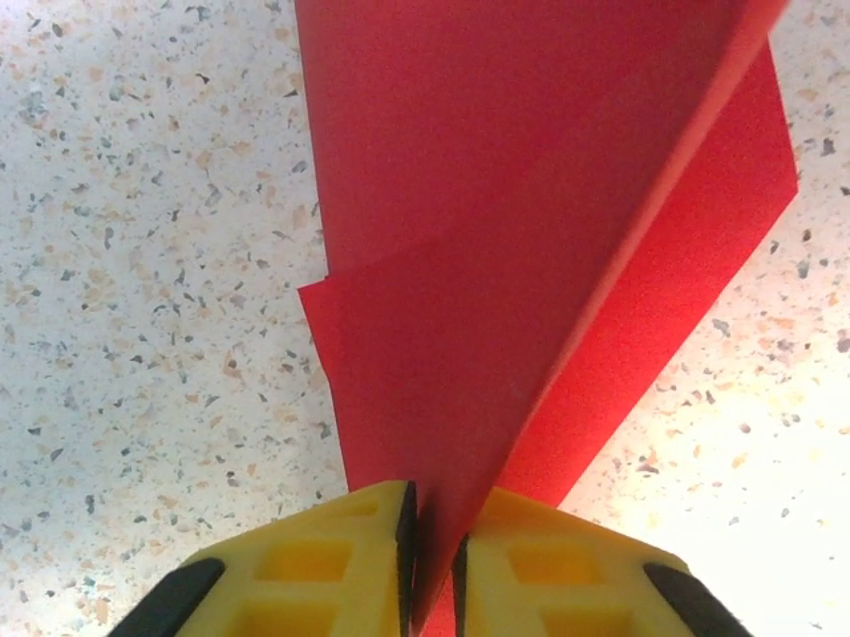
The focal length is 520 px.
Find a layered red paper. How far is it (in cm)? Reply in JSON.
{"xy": [506, 146], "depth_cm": 10.8}
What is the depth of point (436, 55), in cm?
11.1
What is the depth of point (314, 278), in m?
0.12
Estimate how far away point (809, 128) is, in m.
0.10
